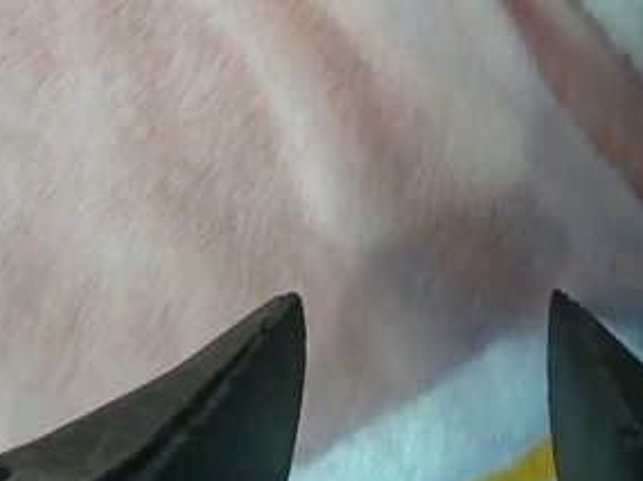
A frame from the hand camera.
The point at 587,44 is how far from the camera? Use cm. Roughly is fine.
14cm

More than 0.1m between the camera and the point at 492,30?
yep

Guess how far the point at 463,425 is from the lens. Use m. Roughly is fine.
0.17m

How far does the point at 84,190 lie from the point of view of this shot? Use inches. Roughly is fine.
7in

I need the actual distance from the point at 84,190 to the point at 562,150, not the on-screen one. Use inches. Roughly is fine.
4in

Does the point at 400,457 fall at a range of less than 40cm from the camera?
yep

